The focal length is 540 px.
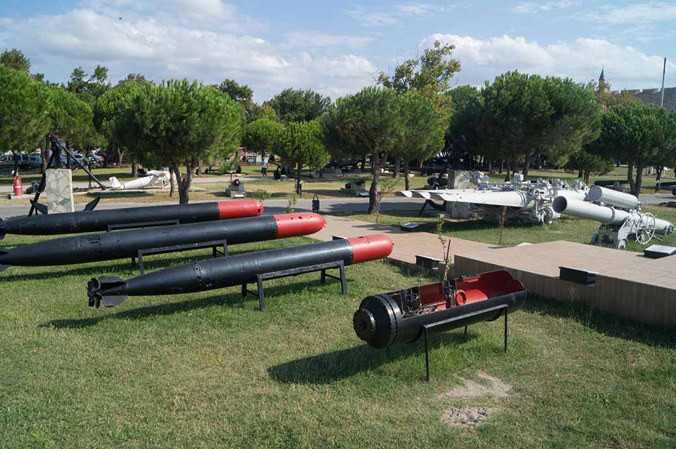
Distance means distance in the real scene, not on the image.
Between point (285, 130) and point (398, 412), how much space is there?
78.7ft

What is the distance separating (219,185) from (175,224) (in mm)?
21467

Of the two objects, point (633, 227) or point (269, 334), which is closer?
point (269, 334)

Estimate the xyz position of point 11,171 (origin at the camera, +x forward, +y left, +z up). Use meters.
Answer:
(45.16, 27.23, 4.44)

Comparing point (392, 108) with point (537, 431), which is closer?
point (537, 431)

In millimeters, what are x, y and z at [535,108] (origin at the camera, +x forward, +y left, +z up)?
(25641, -9340, 5478)

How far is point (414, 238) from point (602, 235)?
536 cm

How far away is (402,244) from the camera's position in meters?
15.2

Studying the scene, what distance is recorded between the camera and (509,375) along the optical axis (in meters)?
6.75

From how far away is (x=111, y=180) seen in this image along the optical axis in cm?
3003

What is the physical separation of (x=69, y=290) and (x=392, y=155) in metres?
15.7

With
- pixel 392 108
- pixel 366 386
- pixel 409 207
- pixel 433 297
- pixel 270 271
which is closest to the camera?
pixel 366 386

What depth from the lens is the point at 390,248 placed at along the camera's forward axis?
11.4 meters

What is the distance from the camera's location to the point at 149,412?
5645 millimetres

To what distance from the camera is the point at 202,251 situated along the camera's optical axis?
46.5 ft

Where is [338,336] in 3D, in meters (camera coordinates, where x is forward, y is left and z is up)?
(8.00, -0.01, -1.66)

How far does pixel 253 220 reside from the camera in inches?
495

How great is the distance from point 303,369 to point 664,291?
5.45 meters

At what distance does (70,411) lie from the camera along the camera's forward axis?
5602 mm

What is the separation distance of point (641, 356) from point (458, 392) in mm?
2786

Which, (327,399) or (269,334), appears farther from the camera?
(269,334)

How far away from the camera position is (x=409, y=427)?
545 centimetres

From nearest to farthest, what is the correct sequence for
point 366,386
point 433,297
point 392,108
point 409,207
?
point 366,386, point 433,297, point 392,108, point 409,207
